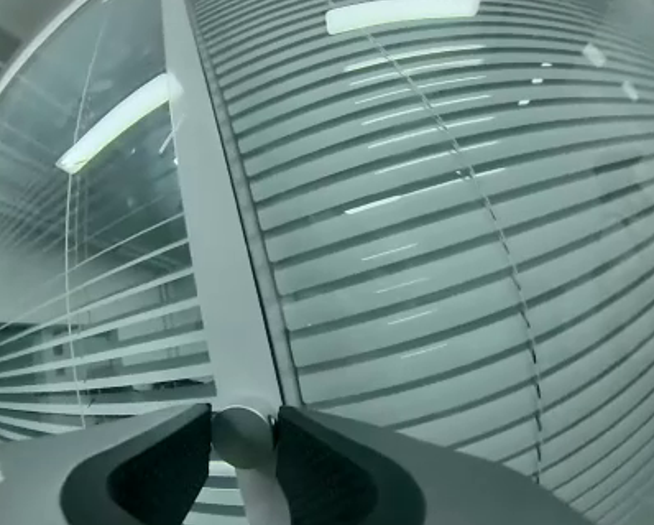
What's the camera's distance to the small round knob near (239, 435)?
The scene depth at the small round knob near (239, 435) is 9.9 centimetres.
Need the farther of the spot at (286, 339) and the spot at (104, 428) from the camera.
Comparing how far the spot at (286, 339) and the spot at (104, 428) are from the camera, the farther is the spot at (286, 339).
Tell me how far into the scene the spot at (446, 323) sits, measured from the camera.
In this image, the depth of the spot at (446, 323) is roughly 14.1 centimetres.
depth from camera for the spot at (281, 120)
Measured from the camera, the spot at (281, 120) is 17.7 centimetres away.
